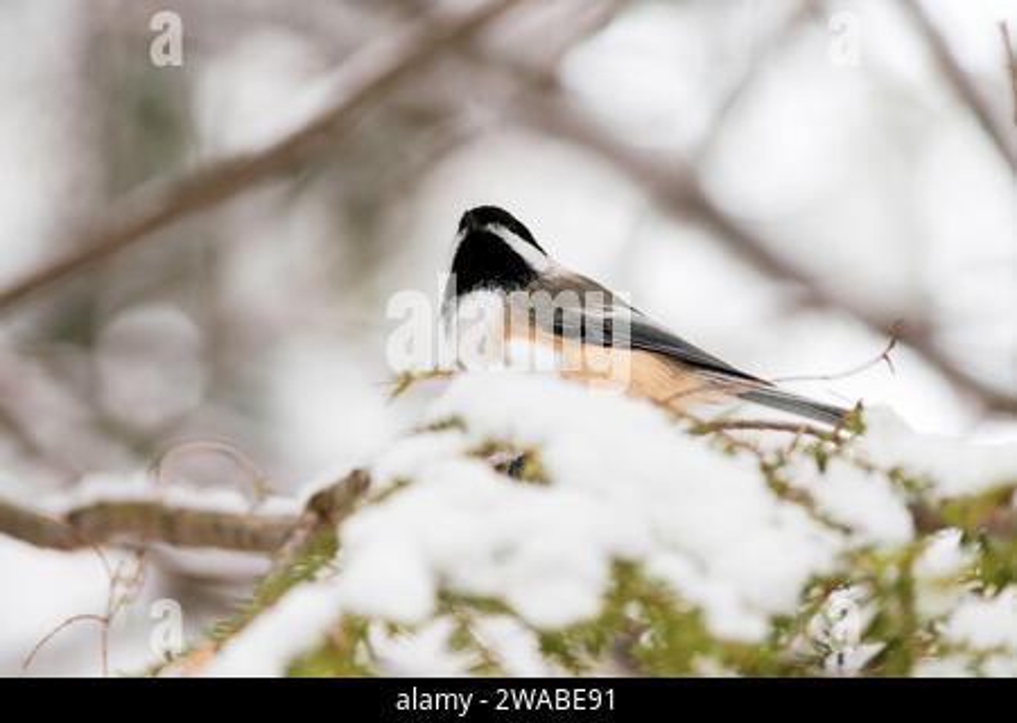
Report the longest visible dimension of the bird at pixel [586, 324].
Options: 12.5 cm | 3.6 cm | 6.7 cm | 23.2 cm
12.5 cm
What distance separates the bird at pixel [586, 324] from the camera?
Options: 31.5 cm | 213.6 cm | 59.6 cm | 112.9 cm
59.6 cm
